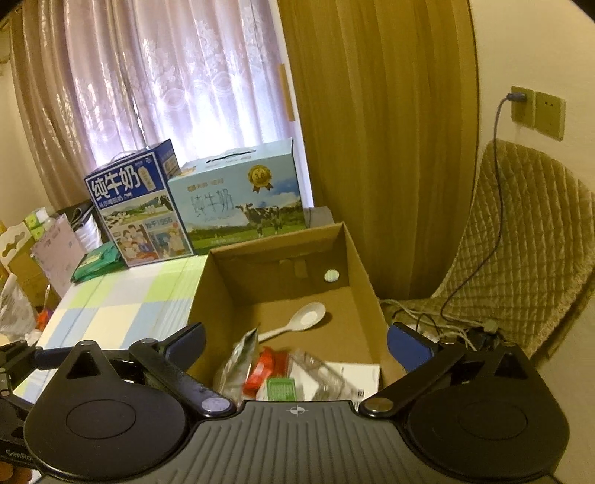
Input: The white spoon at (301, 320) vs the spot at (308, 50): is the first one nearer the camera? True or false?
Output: true
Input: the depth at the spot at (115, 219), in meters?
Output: roughly 0.575 m
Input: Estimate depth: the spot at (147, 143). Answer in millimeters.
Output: roughly 1296 mm
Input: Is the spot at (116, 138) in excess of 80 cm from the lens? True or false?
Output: true
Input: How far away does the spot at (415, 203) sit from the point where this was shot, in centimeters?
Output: roughly 73.8 cm
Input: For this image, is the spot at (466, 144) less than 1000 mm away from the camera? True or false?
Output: true
